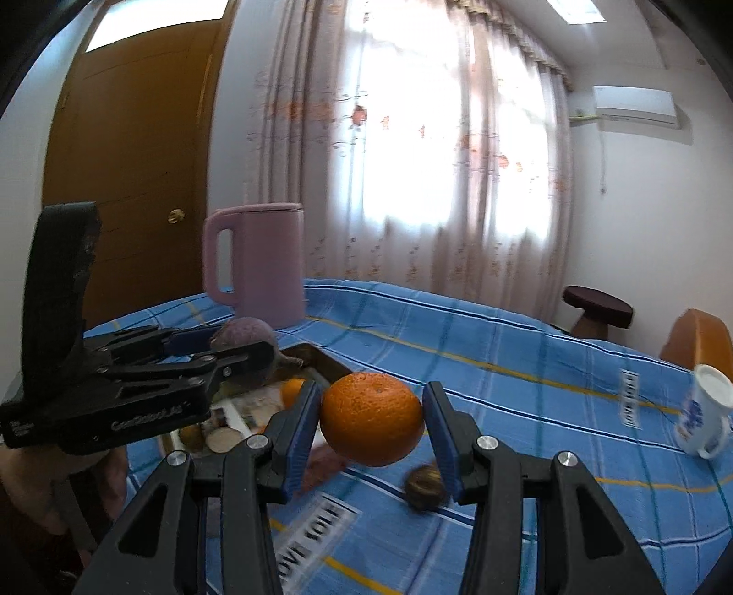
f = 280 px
Depth-wise, of the point at (x=311, y=231) and the point at (x=443, y=279), the nearer is the point at (x=311, y=231).
The photo places the point at (x=562, y=289) at a depth of 2.03 m.
From where the picture was taken, the point at (x=259, y=365) is about 0.16 m away.
From where the picture was taken, the point at (x=426, y=475) is about 0.18 m away.
From the lens, the point at (x=372, y=275) is about 1.28 m away.
